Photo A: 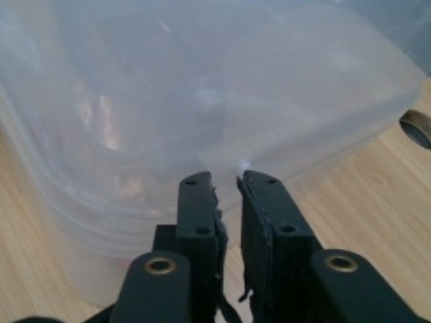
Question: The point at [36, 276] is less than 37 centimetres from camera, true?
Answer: yes

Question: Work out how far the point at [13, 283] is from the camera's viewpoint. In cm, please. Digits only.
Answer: 19.0

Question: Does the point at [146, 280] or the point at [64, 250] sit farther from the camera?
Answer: point at [64, 250]

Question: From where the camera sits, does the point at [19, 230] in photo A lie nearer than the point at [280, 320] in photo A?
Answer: no

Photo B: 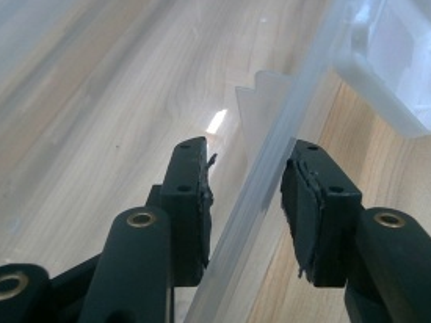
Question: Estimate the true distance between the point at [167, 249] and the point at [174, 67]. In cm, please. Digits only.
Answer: 20.0

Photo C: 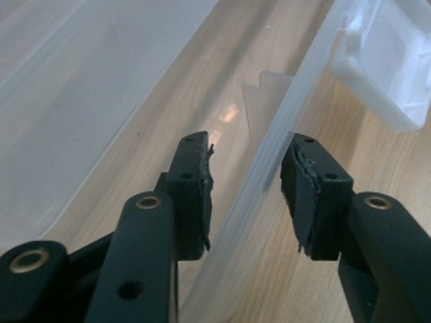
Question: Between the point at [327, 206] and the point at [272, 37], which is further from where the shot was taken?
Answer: point at [272, 37]

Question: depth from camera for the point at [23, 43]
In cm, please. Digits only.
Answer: 27.9

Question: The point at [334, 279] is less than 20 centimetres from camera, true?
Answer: yes

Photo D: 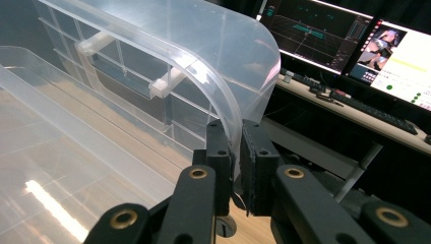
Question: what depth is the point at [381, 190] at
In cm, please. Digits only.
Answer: 176.6

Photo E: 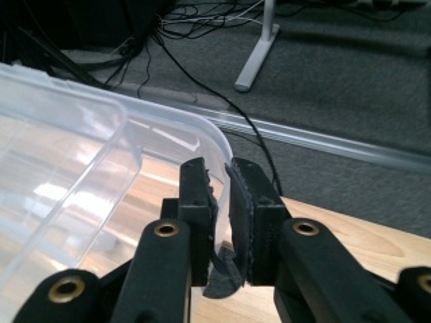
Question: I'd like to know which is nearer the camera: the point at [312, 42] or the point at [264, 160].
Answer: point at [264, 160]

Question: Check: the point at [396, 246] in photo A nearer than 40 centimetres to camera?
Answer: yes

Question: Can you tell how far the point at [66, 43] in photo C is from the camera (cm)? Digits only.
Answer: 27.4

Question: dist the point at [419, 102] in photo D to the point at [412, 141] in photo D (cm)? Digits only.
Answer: 48.0

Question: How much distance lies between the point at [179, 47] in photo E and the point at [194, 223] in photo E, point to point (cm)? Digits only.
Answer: 157.9

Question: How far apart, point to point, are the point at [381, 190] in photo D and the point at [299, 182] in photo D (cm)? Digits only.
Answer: 221.5

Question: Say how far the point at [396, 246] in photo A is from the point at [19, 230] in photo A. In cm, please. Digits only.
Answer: 25.1

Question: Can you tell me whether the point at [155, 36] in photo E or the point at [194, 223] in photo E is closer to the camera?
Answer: point at [194, 223] in photo E

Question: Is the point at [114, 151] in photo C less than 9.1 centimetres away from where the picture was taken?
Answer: no

